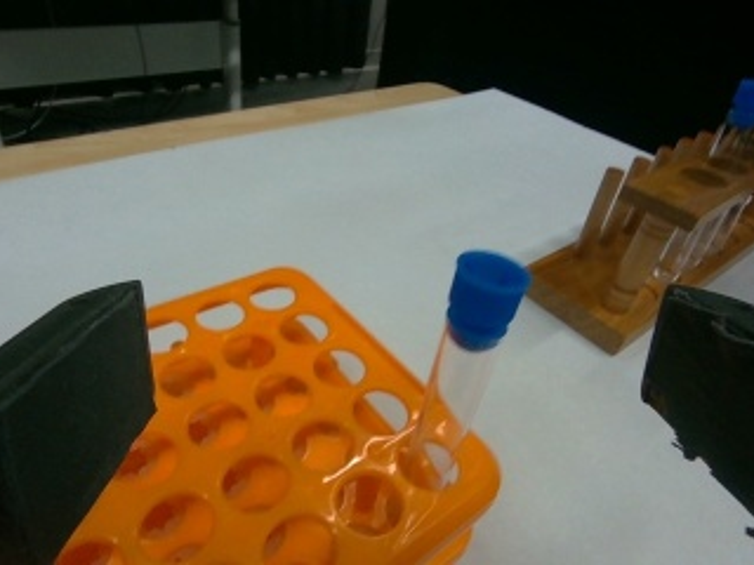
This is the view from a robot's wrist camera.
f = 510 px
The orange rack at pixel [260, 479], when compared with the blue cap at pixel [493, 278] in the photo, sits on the left.
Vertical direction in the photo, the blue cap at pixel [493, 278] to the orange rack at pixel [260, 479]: down.
